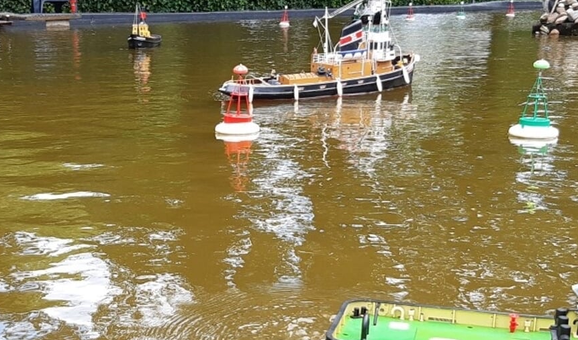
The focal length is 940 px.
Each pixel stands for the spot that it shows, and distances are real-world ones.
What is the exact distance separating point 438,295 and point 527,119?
5851 millimetres

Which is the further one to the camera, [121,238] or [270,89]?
[270,89]

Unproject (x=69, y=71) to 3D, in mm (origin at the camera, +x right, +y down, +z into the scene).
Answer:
(-4203, -1883, 17749)

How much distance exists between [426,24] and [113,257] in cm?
2596

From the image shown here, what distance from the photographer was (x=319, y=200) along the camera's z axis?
924 centimetres

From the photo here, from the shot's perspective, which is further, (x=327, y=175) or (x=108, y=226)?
(x=327, y=175)

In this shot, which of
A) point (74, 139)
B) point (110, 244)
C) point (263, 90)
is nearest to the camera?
point (110, 244)

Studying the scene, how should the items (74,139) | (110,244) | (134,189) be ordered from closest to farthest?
1. (110,244)
2. (134,189)
3. (74,139)

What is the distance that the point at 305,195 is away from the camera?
940cm

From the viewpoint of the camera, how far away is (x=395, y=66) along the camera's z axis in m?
16.6

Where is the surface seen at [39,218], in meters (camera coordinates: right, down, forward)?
(-2.28, 0.44, 8.44)

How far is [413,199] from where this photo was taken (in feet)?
30.4

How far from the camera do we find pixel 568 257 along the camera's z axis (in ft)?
24.9

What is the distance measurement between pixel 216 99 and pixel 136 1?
18.9 m

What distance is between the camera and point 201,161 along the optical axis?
1071 centimetres

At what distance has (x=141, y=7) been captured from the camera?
107 feet

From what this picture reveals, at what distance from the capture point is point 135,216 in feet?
28.1

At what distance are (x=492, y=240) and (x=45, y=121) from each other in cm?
704

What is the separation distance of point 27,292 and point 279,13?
2994cm

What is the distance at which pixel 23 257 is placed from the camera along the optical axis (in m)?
7.42

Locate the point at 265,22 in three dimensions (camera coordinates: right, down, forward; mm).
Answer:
(-830, -5130, 32647)

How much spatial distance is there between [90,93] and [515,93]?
22.9ft

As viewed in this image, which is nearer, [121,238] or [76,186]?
[121,238]
